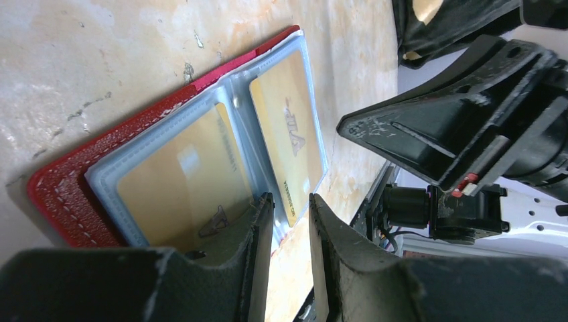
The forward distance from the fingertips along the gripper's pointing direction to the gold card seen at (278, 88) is 0.04 metres.
